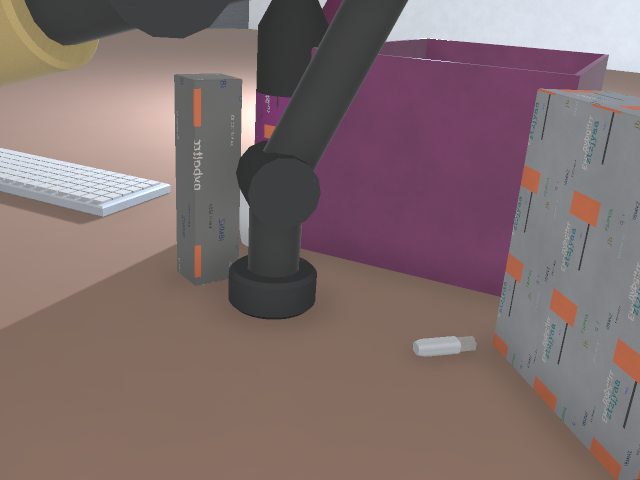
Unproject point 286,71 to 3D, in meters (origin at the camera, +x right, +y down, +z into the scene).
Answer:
(-0.039, -0.197, 0.761)

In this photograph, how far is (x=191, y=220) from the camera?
2.006 feet

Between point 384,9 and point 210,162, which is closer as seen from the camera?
point 384,9

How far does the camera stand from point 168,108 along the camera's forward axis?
152.7 cm

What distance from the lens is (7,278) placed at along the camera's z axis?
24.40 inches

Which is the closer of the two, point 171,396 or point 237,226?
point 171,396

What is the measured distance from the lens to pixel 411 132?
64.3 cm

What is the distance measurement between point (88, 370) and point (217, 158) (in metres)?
0.221

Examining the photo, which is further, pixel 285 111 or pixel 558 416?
pixel 285 111

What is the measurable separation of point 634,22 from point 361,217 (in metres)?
3.228

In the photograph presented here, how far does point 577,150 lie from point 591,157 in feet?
0.053

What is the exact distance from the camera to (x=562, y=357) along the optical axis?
0.457 meters

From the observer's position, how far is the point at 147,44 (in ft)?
10.159

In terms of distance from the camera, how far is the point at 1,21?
326 millimetres

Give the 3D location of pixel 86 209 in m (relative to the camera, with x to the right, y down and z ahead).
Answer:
(-0.288, -0.038, 0.802)

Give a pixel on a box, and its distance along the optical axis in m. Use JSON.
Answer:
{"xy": [207, 174], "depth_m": 0.597}

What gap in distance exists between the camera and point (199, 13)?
30.5 centimetres

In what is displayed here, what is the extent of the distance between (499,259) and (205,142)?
30.4 cm
